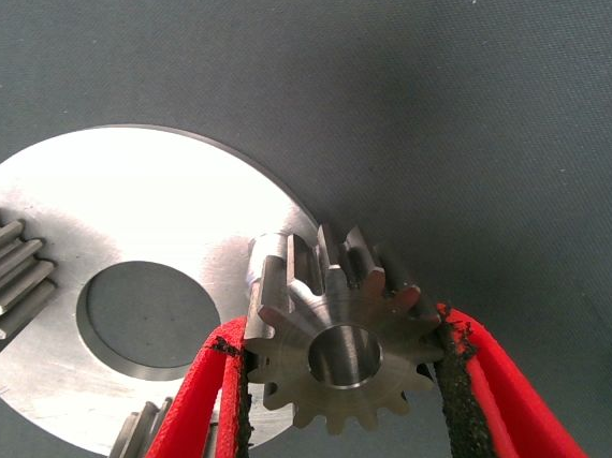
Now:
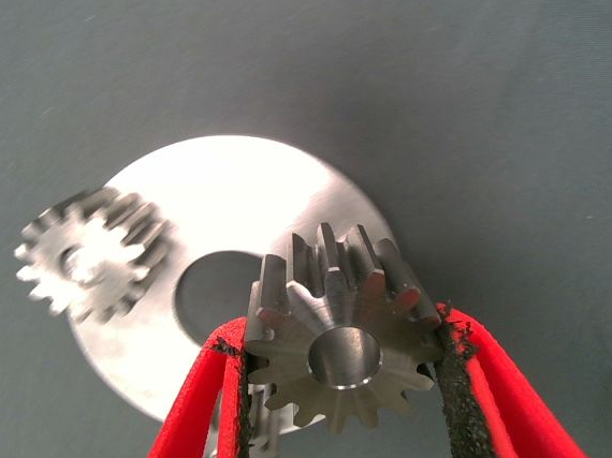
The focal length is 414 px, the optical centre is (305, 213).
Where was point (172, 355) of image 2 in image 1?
[94, 383]
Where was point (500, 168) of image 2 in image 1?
[447, 124]
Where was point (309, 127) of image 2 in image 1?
[199, 101]
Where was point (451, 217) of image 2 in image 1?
[394, 191]
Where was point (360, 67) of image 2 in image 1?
[248, 16]
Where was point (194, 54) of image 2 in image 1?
[38, 26]
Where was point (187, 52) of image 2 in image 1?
[28, 25]
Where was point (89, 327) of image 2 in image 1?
out of view
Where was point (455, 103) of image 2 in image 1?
[377, 48]
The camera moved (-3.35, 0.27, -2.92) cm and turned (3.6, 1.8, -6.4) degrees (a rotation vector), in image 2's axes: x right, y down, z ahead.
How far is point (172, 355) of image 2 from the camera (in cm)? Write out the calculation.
Same point in image 1: (94, 383)
Lens distortion: small
With the camera's turn undone = (94, 383) rotated by (-3.6, -1.8, 6.4) degrees = (51, 391)
Shift in x = 51 - 172 = -121 px
Pixels from centre = 51 - 305 = -254 px
Depth = (focal length × move right - pixels from centre × move ahead) / shift = (414 × (-3.35) - (-254) × (-2.92)) / (-121) = (-1386.9 - 741.68) / (-121) = -2128.58 / (-121) = 17.6 cm
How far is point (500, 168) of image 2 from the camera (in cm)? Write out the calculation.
Same point in image 1: (447, 124)
Lens distortion: small
With the camera's turn undone = (447, 124) rotated by (-3.6, -1.8, 6.4) degrees = (439, 167)
Shift in x = 439 - 500 = -61 px
Pixels from centre = 439 - 305 = 134 px
Depth = (focal length × move right - pixels from centre × move ahead) / shift = (414 × (-3.35) - 134 × (-2.92)) / (-61) = (-1386.9 - (-391.28)) / (-61) = -995.62 / (-61) = 16.3 cm
